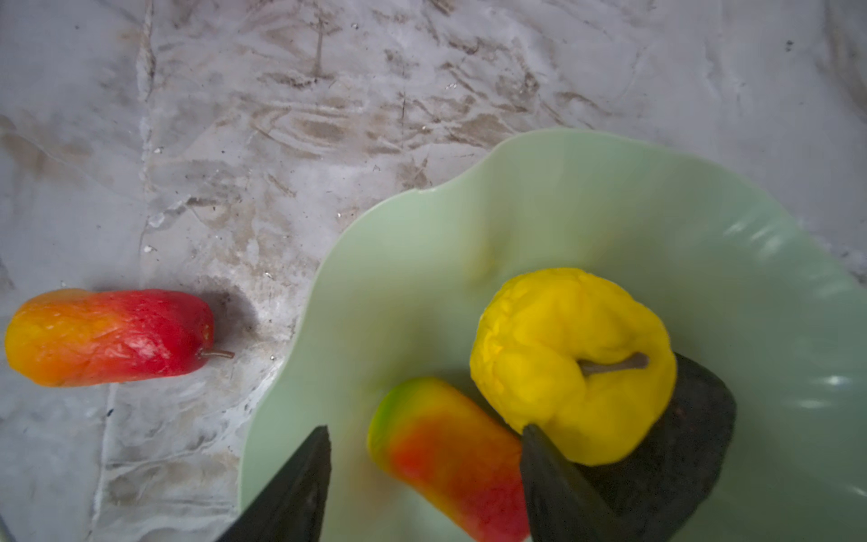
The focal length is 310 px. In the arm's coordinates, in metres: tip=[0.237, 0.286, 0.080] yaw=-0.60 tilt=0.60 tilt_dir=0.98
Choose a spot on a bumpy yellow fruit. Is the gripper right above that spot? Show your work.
Bumpy yellow fruit: pixel (558, 317)
Going straight down, the gripper lands at: (423, 414)
Error right in the picture ≈ 0.044 m
Error up in the picture ≈ 0.035 m
Picture right, in the arm's axes = (cos(yaw), sin(yaw)) = (cos(-0.60), sin(-0.60)) = (0.825, -0.565)
Picture up, in the arm's axes = (-sin(yaw), cos(yaw)) = (0.565, 0.825)
Move = error right × picture right + error up × picture up = 0.044 × (0.825, -0.565) + 0.035 × (0.565, 0.825) = (0.056, 0.004) m
New position = tip + move = (0.237, 0.286) + (0.056, 0.004) = (0.293, 0.290) m
Length of the move = √(0.056² + 0.004²) = 0.056 m
Lined up (within 0.02 m)? 0.056 ≥ 0.02, so no
